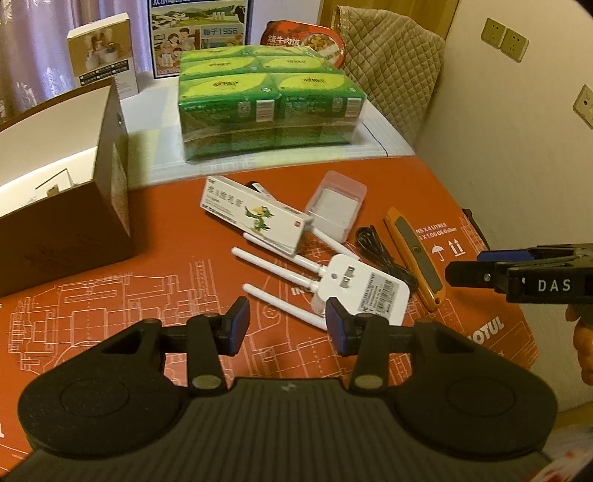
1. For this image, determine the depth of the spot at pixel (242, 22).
approx. 0.469 meters
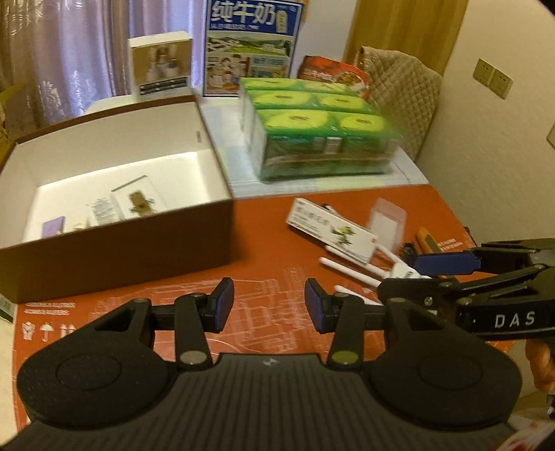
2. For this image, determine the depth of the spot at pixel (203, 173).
approx. 0.399 meters
